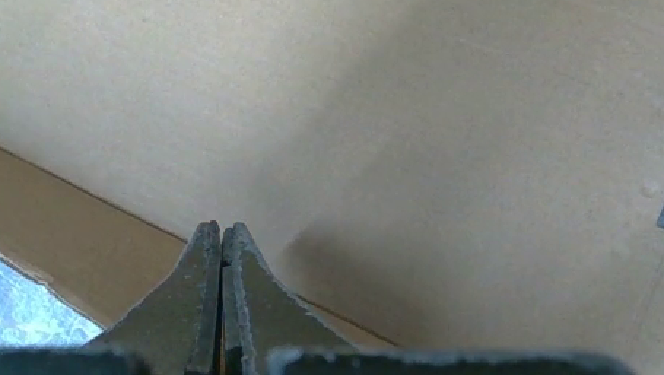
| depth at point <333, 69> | 19.3 cm |
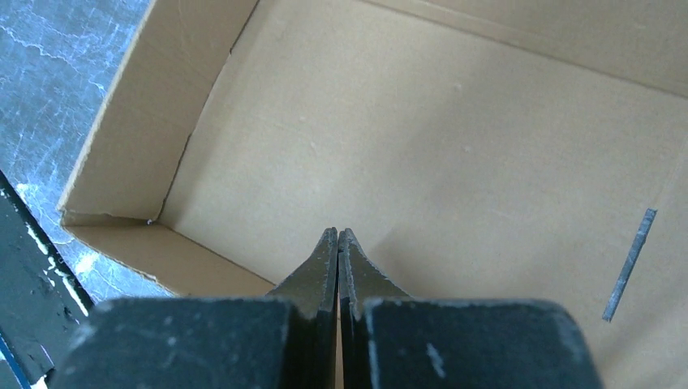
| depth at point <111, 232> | 19.0 cm |
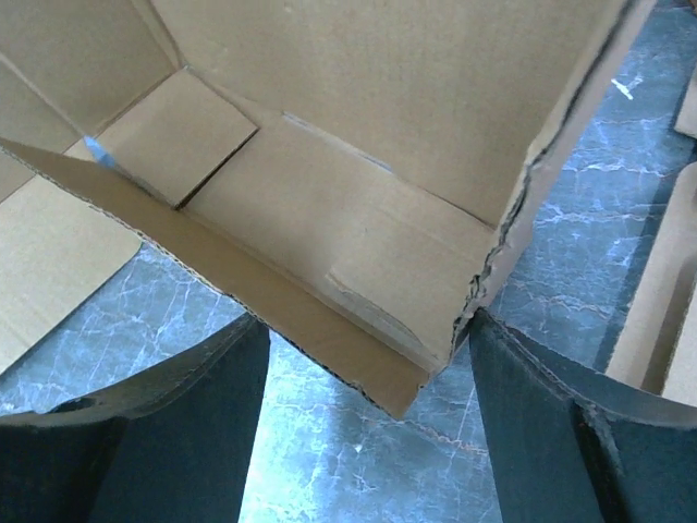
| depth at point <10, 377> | 21.3 cm |
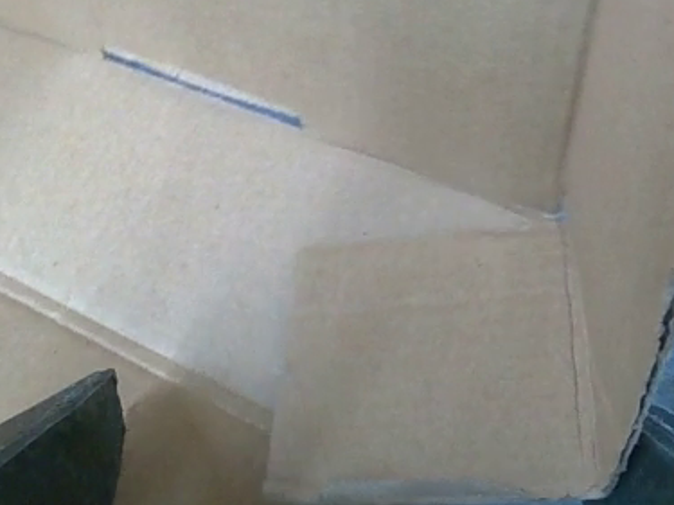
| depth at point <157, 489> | 14.5 cm |
